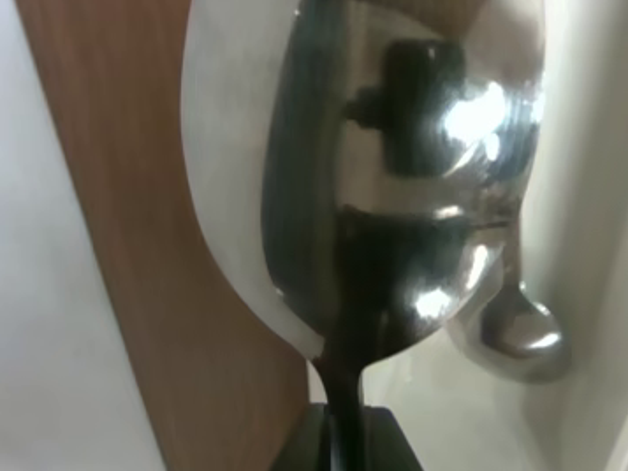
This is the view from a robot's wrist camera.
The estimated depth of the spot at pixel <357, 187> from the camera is 3.0 in.
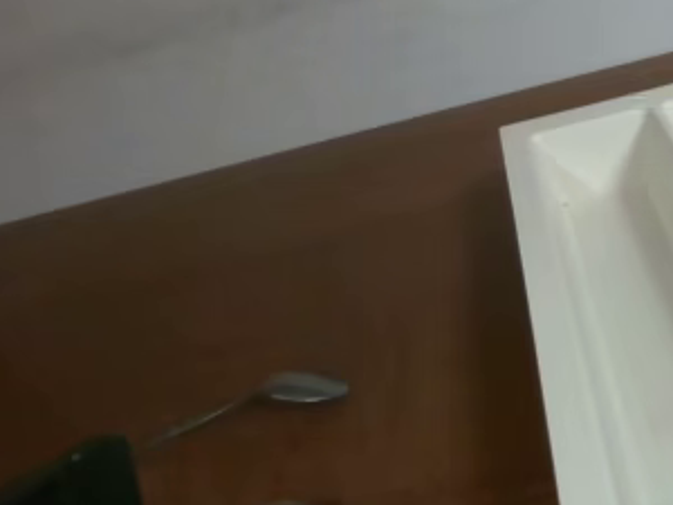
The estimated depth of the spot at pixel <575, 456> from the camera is 8.9 in.
